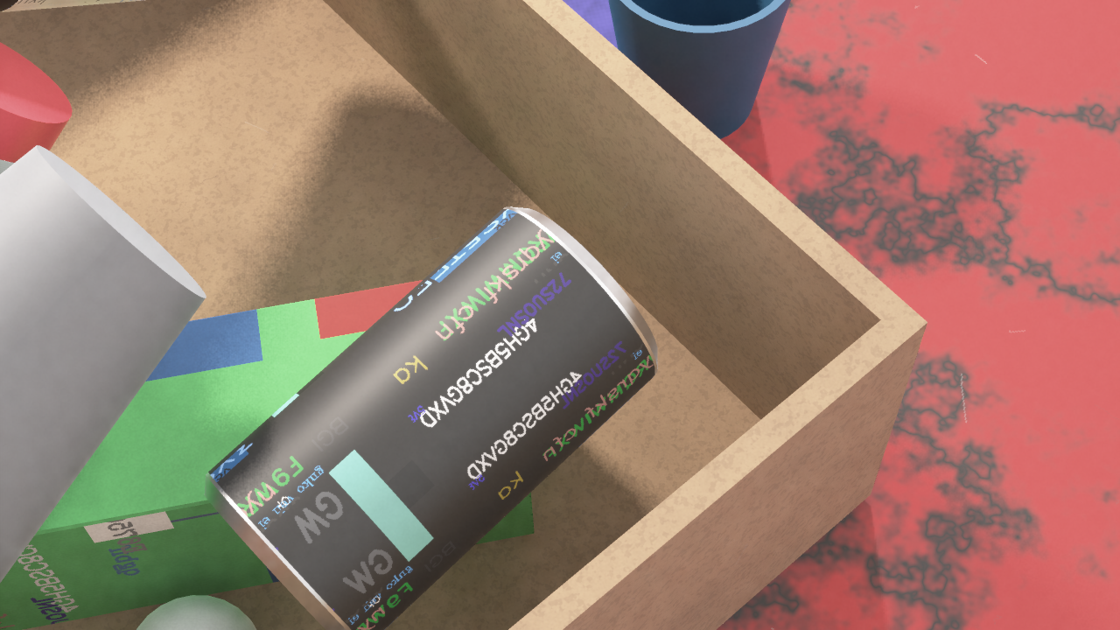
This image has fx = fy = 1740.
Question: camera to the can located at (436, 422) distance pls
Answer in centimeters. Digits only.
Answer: 46.7

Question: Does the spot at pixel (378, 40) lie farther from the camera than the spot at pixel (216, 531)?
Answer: Yes.

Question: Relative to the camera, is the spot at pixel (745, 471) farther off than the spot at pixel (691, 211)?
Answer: No.

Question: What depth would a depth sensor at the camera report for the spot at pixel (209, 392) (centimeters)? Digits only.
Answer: 53.8

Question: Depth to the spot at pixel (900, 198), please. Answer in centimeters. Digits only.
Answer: 65.9

